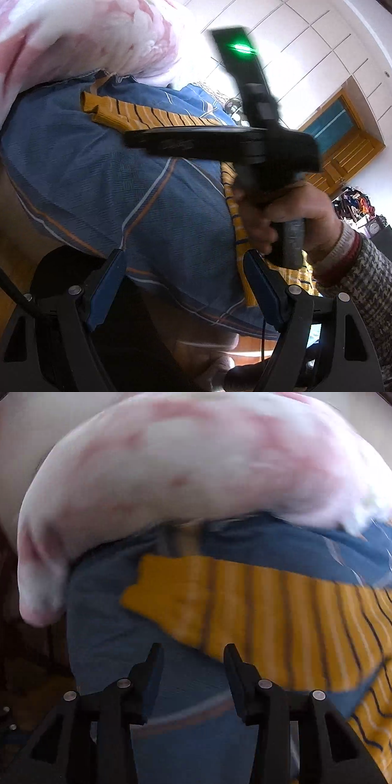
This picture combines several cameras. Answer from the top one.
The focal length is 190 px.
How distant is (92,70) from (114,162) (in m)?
0.132

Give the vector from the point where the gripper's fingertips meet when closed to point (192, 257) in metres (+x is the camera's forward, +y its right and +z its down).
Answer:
(0.045, 0.004, 0.022)

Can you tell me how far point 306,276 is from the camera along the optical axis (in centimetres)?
31.5

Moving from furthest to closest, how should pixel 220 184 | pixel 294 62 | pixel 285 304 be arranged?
pixel 294 62
pixel 220 184
pixel 285 304

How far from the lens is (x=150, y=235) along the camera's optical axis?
157 mm

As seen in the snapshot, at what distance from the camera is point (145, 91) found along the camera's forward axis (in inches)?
13.01

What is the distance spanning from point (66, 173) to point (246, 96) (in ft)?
0.487

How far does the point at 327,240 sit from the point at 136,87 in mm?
382

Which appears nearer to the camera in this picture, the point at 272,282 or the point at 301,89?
the point at 272,282

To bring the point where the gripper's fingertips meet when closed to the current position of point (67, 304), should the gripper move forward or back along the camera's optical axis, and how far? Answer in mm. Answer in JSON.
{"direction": "back", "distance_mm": 76}

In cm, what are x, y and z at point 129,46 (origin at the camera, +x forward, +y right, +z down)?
(16.2, -7.8, -18.6)

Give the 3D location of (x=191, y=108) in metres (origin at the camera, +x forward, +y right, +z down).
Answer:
(0.472, -0.010, -0.241)

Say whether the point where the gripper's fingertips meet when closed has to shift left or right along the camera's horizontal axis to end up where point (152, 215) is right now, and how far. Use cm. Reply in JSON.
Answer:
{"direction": "left", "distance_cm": 3.2}

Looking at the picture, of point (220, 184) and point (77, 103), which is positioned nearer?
point (77, 103)

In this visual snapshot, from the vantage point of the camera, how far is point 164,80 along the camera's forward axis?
0.386 metres

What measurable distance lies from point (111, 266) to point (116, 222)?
0.064 metres

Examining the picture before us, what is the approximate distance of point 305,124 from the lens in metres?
2.786

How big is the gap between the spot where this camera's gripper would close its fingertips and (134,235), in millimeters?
50

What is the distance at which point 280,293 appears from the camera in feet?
0.228

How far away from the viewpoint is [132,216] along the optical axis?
0.151m

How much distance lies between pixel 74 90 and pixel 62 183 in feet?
0.363

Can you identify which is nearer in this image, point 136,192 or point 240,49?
point 240,49

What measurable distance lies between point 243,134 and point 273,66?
253.2 centimetres

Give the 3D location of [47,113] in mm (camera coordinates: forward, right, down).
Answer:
(115, -133, -77)

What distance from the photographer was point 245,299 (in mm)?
199

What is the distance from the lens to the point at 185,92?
0.520 m

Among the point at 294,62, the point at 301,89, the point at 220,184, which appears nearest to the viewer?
the point at 220,184
